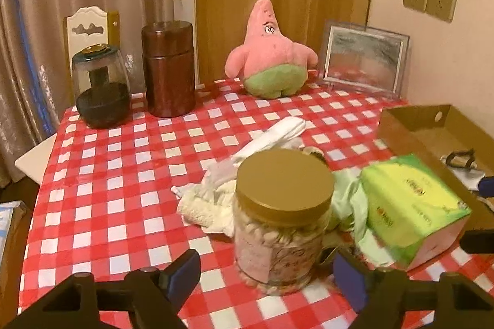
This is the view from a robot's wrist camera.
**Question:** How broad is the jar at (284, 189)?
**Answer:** around 3.5 inches

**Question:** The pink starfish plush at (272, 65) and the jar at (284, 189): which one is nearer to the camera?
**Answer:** the jar

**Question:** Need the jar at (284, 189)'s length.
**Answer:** around 6.3 inches

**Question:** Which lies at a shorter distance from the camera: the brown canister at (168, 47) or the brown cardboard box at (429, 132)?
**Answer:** the brown canister

